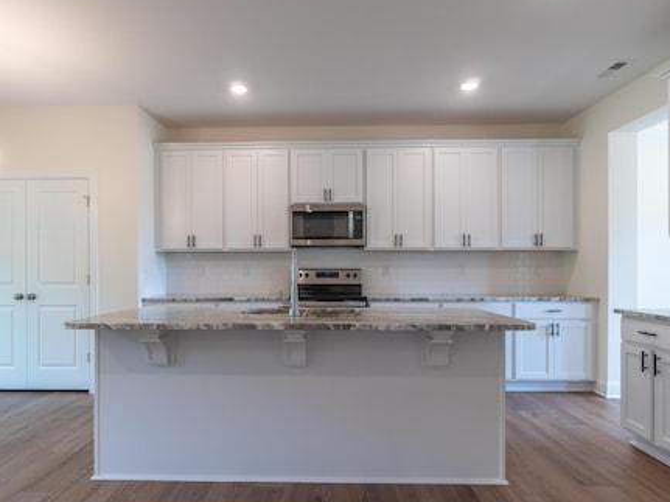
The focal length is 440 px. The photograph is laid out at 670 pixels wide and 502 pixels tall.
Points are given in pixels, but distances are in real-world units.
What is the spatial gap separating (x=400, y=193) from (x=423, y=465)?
2845 millimetres

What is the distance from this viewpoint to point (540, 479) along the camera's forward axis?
249 cm

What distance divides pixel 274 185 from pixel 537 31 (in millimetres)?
2671

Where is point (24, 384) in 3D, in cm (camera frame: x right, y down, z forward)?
(-305, 131, 417)

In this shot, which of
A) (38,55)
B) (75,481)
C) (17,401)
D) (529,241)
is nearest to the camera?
(75,481)

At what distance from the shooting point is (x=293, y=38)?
9.85ft

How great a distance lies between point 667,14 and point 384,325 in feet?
8.70

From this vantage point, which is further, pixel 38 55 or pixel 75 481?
pixel 38 55

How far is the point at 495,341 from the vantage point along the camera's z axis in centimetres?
245

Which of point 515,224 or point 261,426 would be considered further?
point 515,224

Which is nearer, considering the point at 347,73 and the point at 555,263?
the point at 347,73

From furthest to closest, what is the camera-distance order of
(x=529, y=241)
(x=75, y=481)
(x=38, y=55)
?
1. (x=529, y=241)
2. (x=38, y=55)
3. (x=75, y=481)

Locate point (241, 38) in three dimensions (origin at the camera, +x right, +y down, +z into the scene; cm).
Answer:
(-63, -143, 299)

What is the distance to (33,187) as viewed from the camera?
4.22m

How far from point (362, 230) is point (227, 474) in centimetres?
267

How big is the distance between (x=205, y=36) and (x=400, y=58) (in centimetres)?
139

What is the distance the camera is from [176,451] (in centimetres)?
244

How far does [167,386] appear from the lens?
8.03 feet

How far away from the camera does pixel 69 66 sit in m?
3.35

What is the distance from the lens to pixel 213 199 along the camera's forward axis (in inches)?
182

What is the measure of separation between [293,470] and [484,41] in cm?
301

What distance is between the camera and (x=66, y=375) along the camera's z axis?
164 inches

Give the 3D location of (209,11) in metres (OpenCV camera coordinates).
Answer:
(-0.77, -1.44, 2.68)
